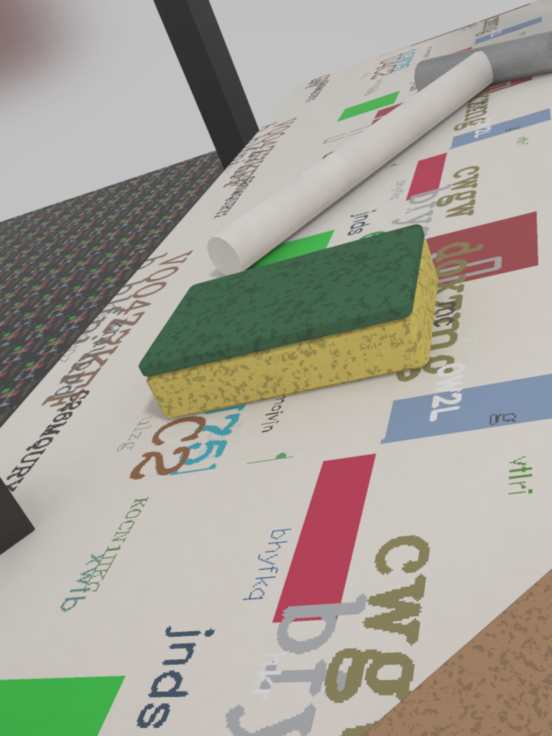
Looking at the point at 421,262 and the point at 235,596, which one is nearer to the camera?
the point at 235,596

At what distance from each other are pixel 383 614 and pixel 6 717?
10.6cm

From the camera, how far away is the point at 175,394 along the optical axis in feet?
1.04

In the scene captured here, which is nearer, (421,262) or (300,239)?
(421,262)

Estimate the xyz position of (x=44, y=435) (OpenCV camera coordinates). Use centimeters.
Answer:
(-10.4, 3.0, 36.0)

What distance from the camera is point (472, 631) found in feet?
0.60

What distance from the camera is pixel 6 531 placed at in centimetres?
28.6

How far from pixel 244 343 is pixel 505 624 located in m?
0.18

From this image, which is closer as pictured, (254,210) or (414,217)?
(414,217)

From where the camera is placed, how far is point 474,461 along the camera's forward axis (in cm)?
23.4

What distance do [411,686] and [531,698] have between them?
0.07 m

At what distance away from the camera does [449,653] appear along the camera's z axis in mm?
180

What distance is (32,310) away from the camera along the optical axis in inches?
138.83

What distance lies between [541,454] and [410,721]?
0.12 m

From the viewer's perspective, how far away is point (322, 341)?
29.0cm

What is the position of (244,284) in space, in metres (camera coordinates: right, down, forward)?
(-0.014, -0.036, 0.347)

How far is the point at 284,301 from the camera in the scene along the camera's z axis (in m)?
0.31

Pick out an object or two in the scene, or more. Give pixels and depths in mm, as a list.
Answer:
- hammer [377,144]: 495 mm
